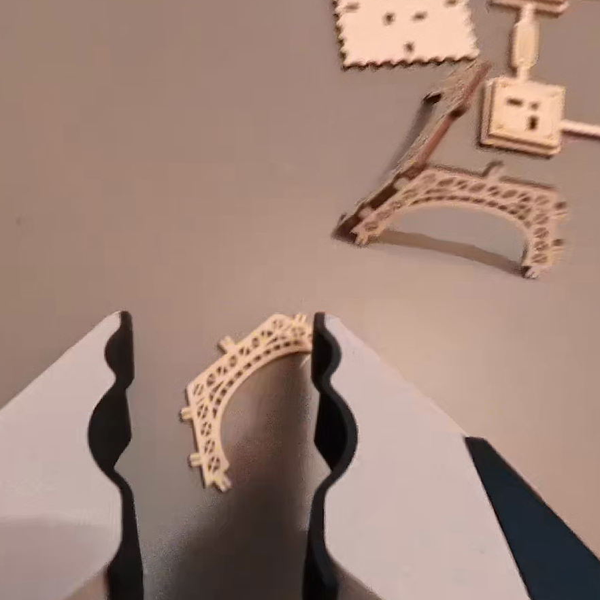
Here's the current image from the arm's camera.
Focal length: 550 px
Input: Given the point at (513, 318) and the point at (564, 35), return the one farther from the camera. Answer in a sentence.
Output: The point at (564, 35) is the more distant one.
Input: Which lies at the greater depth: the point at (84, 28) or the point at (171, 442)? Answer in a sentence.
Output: The point at (84, 28) lies farther out.
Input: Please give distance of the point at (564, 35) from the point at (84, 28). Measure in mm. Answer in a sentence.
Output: I'd say 171 mm.
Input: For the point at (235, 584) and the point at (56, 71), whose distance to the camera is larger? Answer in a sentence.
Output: The point at (56, 71) is further.
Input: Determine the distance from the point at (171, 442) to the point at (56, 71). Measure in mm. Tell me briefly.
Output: Looks like 135 mm.
